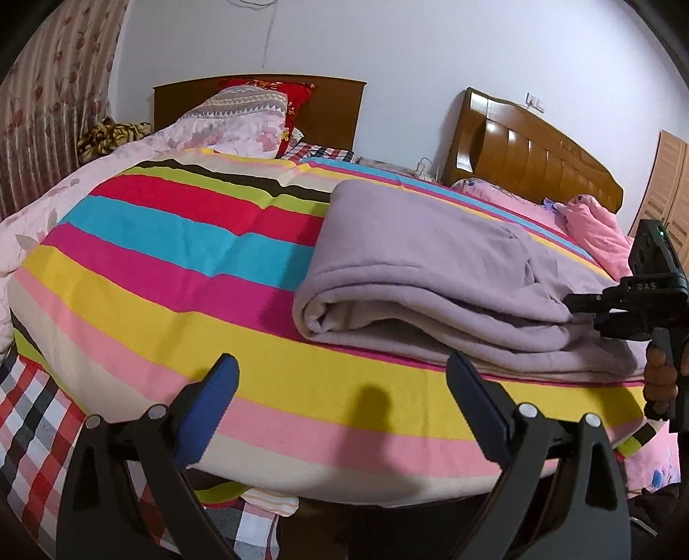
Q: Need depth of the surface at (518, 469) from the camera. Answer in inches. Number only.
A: 1.7
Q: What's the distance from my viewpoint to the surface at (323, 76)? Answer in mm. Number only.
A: 1200
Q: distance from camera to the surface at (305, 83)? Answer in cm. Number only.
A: 120.7
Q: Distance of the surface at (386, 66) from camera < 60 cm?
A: No
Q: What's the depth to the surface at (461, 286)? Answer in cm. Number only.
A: 14.1
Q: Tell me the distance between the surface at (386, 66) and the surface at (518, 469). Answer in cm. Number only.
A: 171.3
